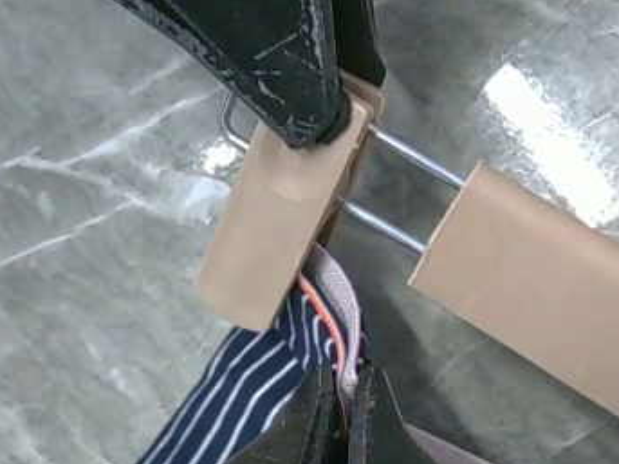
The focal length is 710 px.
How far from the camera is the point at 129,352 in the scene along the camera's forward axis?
8.53 inches

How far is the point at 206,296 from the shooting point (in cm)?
15.9

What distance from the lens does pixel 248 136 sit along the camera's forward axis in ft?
0.68

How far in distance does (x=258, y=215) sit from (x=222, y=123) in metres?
0.07

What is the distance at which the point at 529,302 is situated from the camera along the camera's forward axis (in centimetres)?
13.4

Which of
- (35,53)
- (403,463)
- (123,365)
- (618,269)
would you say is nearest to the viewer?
(403,463)

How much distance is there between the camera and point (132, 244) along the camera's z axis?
0.718 feet

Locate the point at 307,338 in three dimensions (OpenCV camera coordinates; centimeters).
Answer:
(0.0, 2.4, 15.7)

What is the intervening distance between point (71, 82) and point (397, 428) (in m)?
0.17

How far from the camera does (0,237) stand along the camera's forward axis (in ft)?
0.78

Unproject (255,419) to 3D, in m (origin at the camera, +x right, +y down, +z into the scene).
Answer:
(-0.013, 0.045, 0.168)

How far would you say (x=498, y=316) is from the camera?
13.7 centimetres

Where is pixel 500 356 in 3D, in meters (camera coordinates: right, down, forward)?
(0.048, 0.032, 0.175)

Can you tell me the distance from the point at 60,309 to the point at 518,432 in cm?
14.4

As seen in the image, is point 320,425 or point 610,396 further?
point 610,396

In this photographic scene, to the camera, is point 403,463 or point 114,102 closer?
point 403,463

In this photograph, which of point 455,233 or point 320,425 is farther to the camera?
point 455,233

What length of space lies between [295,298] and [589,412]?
78mm

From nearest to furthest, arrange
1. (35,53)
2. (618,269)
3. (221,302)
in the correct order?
(618,269)
(221,302)
(35,53)

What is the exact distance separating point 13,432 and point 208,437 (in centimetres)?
9.0

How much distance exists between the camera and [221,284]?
0.513ft

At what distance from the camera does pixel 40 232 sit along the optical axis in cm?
23.2

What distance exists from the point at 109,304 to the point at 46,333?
0.084 feet
